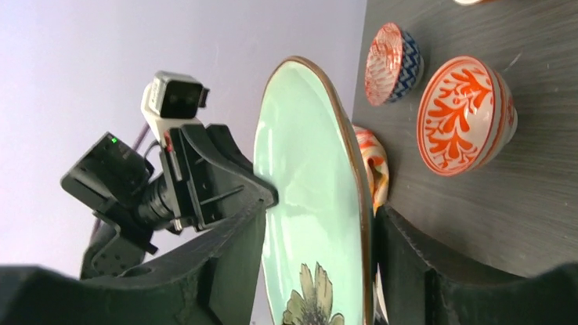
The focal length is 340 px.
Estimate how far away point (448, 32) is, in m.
0.433
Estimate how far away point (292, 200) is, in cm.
25.0
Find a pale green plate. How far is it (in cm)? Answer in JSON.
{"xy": [308, 158], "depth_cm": 21.7}
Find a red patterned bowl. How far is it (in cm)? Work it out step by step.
Pixel: (467, 113)
Edges: (422, 157), (501, 77)
Size in the image = sqrt((501 - 422)^2 + (157 - 77)^2) = 112 px
True size ≈ 11.2 cm
Distance from the camera = focal length * true size / size in the image = 340 * 11.2 / 112 = 34.0 cm
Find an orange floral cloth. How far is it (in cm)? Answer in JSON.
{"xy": [374, 157], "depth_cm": 52.4}
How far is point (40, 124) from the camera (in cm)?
65.1
